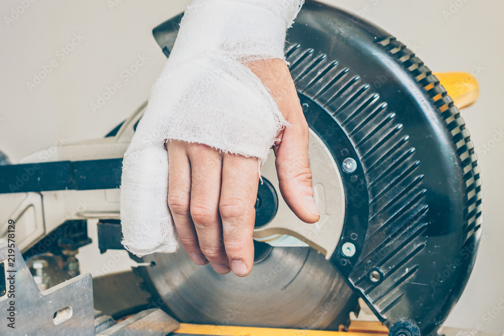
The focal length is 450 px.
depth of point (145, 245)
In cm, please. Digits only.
32.0
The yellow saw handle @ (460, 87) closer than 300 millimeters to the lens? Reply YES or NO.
NO
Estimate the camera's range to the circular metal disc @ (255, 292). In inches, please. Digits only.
17.7
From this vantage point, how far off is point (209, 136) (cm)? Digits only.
29.0
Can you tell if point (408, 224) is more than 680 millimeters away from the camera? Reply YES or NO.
NO
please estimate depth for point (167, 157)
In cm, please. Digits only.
31.5
